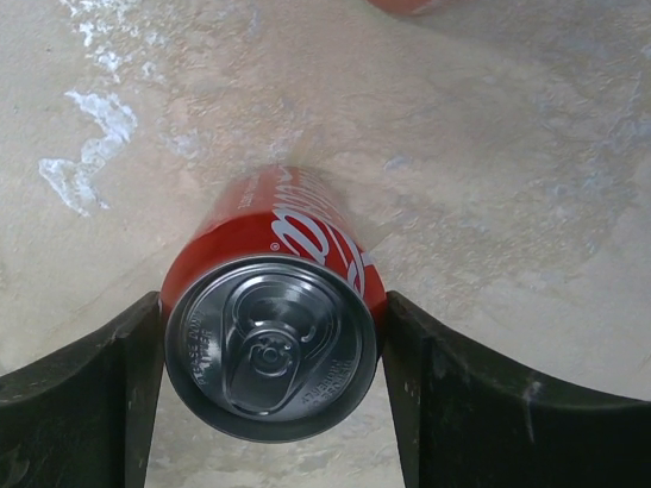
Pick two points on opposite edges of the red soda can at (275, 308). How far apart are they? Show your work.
Real size ≈ 6.1 cm
Opposite edges: (167, 371), (367, 255)
Apparent size = √((367 - 167)² + (371 - 255)²) = 231 px
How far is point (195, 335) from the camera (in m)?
0.115
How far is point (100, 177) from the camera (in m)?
0.223
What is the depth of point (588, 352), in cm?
24.7
